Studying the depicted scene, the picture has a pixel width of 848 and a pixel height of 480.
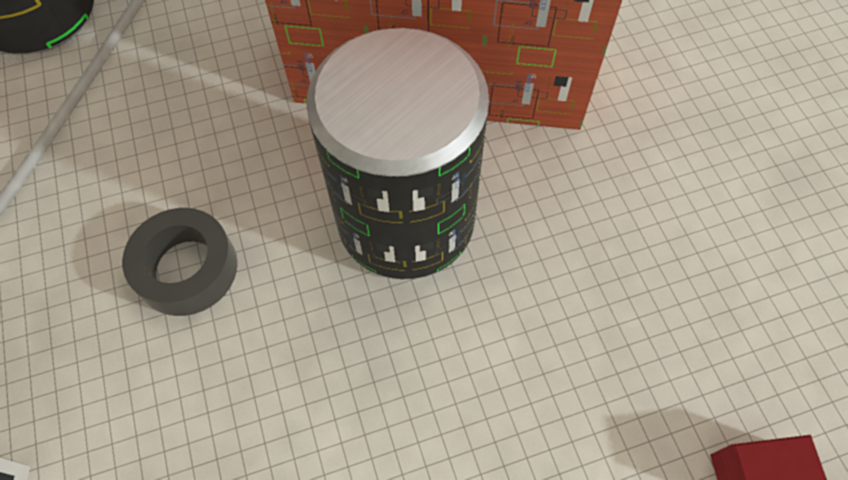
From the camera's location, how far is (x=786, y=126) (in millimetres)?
403

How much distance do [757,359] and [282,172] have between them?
267 millimetres

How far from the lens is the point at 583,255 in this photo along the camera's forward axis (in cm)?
36.8

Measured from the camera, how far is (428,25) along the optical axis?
1.124 ft

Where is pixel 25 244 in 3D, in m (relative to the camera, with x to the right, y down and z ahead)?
(-0.214, 0.002, 0.374)

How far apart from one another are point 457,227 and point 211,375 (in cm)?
14.0

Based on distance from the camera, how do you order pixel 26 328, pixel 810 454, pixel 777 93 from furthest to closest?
pixel 777 93
pixel 26 328
pixel 810 454

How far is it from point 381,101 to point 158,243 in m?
0.16

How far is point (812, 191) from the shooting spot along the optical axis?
0.38 meters

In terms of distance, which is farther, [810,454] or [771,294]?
[771,294]

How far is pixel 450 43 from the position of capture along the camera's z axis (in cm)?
29.0

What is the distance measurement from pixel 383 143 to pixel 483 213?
0.12 meters

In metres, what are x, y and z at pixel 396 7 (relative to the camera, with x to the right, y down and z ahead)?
(-0.013, -0.112, 0.335)

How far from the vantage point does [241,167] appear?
394 millimetres

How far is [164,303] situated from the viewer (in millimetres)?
339

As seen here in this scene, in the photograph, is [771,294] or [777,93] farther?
[777,93]

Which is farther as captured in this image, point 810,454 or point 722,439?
point 722,439

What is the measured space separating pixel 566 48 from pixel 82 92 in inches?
11.10

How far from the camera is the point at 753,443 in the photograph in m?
0.30

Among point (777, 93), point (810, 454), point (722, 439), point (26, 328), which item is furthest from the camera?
point (777, 93)

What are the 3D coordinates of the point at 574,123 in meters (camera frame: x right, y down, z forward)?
(0.086, -0.066, 0.398)

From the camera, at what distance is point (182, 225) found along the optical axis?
1.171 feet

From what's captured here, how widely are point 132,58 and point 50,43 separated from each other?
49 mm
